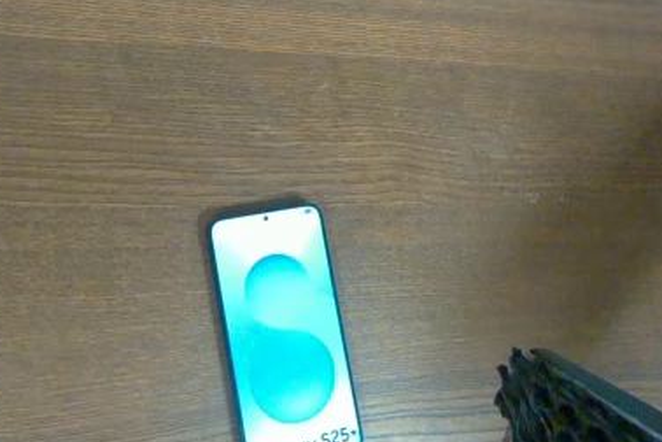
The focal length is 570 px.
Operator: Lateral shift needed to align the end effector with the phone seen at x=272, y=258 in millimetres?
Robot: The arm's lateral step to align the jaws with the phone seen at x=272, y=258 is 11 mm to the right.
Operator: From the tips of the fingers, how far forward along the approach axis is the phone seen at x=272, y=258 in millimetres?
Robot: The phone seen at x=272, y=258 lies ahead of the gripper tips, along the gripper axis, by 226 mm.
